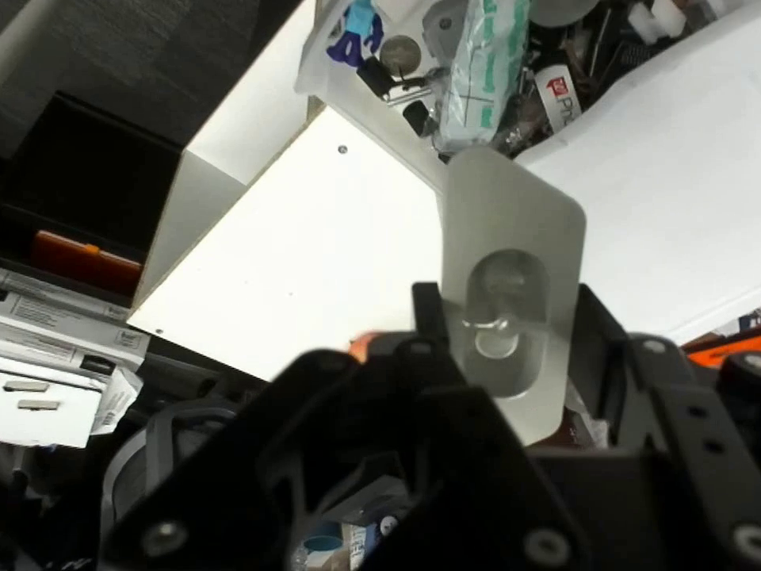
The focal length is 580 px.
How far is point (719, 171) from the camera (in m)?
0.289
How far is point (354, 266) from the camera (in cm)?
55.9
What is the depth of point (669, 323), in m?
0.378
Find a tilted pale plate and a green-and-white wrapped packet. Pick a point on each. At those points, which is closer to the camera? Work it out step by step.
Tilted pale plate: pixel (513, 214), depth ≈ 15.8 cm
Green-and-white wrapped packet: pixel (487, 70), depth ≈ 25.8 cm
Depths: 15.8 < 25.8
Closer: tilted pale plate
